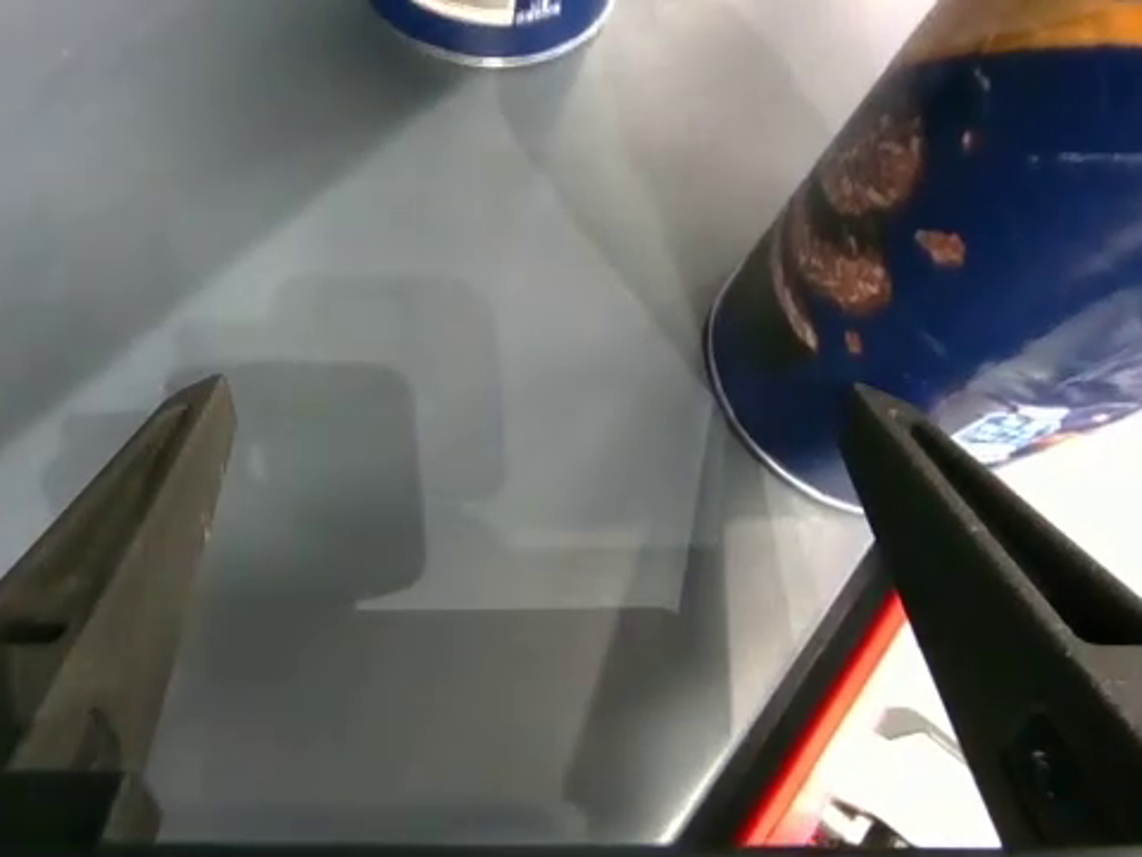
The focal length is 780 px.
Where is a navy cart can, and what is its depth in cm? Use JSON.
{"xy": [491, 34], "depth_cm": 18.3}
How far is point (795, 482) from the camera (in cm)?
15.4
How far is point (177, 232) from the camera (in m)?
0.170
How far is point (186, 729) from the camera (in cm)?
13.3
